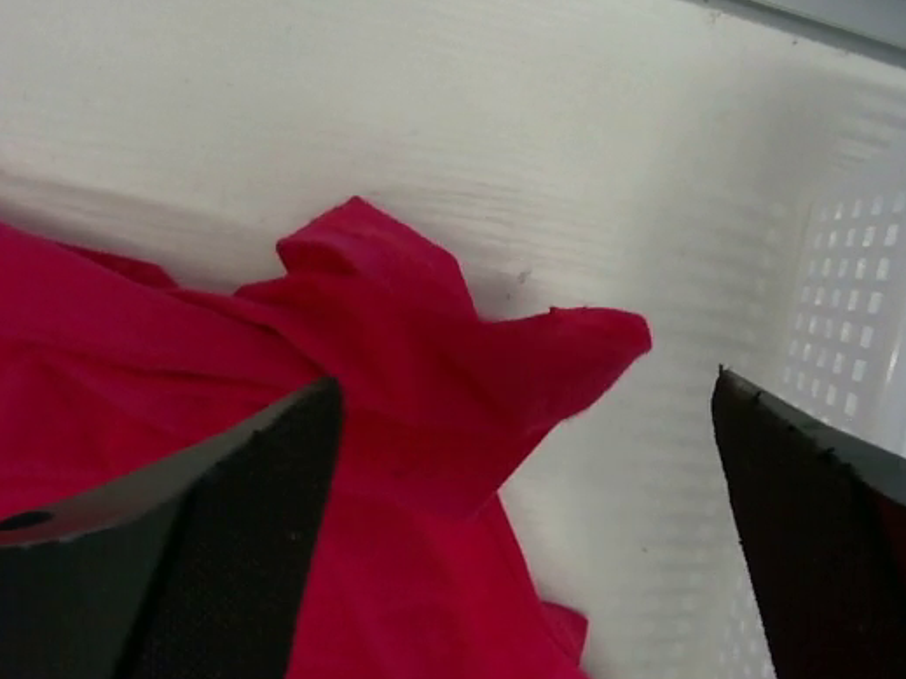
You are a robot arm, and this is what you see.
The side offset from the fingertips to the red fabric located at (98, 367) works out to 13 cm to the left.
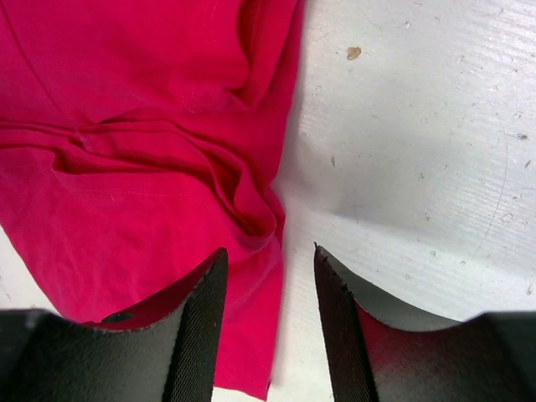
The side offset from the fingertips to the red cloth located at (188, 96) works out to 3 cm to the left.
